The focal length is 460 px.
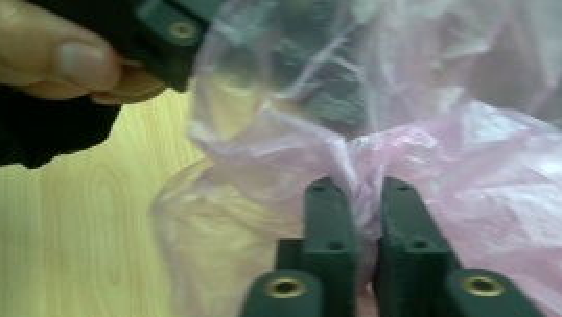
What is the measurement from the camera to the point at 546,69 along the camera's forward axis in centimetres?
15.1

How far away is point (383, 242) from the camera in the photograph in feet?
0.272

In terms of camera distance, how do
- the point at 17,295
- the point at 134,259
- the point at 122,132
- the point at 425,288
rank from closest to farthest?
the point at 425,288 < the point at 17,295 < the point at 134,259 < the point at 122,132

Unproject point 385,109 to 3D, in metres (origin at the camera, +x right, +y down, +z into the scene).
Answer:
(0.028, -0.013, 0.121)

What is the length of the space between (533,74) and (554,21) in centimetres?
2.2

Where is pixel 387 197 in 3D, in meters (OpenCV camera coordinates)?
(0.022, 0.008, 0.092)

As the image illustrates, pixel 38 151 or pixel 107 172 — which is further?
pixel 107 172

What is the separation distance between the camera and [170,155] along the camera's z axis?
431 millimetres

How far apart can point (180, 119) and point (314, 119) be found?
1.214ft

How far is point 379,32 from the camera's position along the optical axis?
0.425 ft

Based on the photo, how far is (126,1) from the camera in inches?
4.89

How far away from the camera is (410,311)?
0.075m

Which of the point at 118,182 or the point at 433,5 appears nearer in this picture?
the point at 433,5

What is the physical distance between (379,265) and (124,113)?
420 mm

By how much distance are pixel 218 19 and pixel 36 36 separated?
0.059m

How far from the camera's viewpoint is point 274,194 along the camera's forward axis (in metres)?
0.110

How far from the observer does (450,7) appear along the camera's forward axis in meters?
0.145

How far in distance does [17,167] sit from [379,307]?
38.4 centimetres

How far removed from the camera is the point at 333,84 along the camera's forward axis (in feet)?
0.400

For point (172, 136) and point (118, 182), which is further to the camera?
point (172, 136)

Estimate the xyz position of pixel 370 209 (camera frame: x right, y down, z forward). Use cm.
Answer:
(1.9, 1.1, 9.5)

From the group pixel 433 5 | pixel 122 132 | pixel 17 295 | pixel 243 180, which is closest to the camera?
pixel 243 180

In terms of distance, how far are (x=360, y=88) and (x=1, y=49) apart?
110 millimetres
